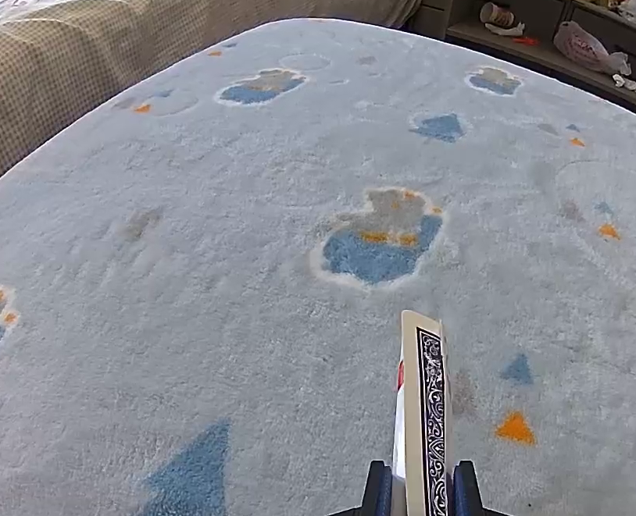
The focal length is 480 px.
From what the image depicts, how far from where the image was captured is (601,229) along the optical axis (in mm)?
266

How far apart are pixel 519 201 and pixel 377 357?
0.505 ft

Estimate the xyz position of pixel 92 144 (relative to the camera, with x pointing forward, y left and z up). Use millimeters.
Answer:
(314, 163, 88)

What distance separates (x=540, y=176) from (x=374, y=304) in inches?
7.05

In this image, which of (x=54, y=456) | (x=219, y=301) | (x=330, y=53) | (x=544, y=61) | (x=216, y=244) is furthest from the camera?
(x=544, y=61)

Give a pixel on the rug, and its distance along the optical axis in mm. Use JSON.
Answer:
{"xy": [181, 226], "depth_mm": 244}

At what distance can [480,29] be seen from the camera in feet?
3.93

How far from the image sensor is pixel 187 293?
0.688ft

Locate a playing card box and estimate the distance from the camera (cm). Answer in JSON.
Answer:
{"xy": [426, 453], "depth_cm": 11.4}

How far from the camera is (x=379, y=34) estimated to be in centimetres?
52.4

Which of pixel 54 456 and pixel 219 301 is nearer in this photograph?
pixel 54 456

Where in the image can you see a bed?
[25,17]

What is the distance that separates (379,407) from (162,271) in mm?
119

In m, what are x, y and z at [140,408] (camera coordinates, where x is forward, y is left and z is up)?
(0.166, 0.069, -0.052)

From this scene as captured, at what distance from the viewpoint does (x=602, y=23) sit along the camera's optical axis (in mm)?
1180

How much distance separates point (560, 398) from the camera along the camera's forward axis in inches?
6.78

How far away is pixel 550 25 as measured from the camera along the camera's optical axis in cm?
125.1

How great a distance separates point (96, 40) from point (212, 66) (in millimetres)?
183

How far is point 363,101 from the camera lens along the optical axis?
367mm

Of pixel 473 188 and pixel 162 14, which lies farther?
pixel 162 14
